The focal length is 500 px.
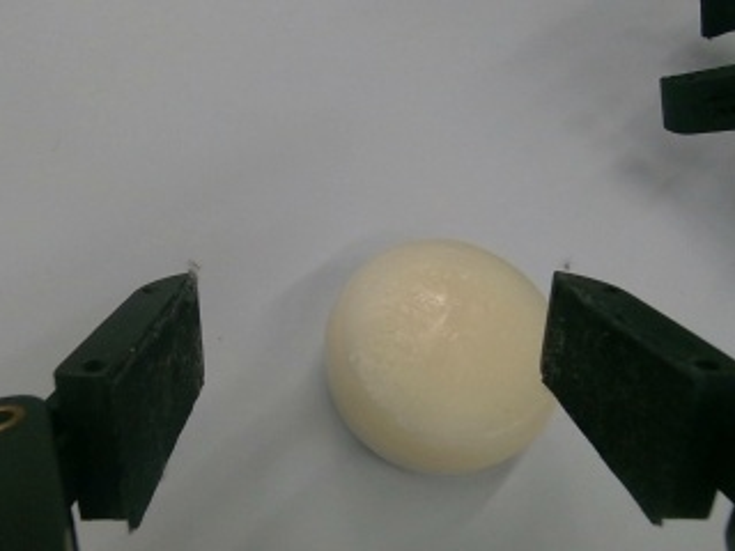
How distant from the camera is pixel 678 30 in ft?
0.979

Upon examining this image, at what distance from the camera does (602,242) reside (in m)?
0.206

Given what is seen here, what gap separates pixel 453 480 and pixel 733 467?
0.090m

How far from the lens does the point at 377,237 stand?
192 millimetres

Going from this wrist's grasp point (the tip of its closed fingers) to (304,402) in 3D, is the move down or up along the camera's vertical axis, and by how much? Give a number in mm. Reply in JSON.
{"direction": "down", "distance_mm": 33}

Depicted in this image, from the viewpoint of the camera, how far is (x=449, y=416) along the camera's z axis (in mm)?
125

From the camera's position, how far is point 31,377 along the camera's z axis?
144 millimetres

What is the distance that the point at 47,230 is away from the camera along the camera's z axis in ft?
0.561

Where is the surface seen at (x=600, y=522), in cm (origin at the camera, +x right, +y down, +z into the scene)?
(6.7, 7.2, 15.0)

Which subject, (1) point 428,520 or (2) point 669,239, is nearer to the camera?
(1) point 428,520

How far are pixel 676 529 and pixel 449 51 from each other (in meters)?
0.222

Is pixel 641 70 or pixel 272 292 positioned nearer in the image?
pixel 272 292

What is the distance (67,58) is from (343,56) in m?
0.131

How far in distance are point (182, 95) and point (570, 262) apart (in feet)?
0.587

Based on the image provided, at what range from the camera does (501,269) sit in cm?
14.7

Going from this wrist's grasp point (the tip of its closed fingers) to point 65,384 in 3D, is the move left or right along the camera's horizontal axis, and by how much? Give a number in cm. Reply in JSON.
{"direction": "left", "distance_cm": 3.9}

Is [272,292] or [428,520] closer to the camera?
[428,520]

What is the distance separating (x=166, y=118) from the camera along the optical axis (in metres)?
0.208

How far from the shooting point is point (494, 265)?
14.8 cm

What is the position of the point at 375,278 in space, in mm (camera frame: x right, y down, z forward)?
(2, 1, 141)

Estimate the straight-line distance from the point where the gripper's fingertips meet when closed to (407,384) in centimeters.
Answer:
2.7

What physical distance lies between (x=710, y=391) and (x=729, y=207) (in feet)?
0.647

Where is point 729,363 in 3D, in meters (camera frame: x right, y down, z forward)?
(0.048, 0.012, 0.071)

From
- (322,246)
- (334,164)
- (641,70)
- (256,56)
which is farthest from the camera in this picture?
(641,70)

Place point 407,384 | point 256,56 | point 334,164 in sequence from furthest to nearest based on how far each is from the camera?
point 256,56 > point 334,164 > point 407,384

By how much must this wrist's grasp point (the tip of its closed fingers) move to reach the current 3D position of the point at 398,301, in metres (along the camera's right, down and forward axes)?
(0.008, 0.001, 0.023)

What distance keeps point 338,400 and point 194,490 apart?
49mm
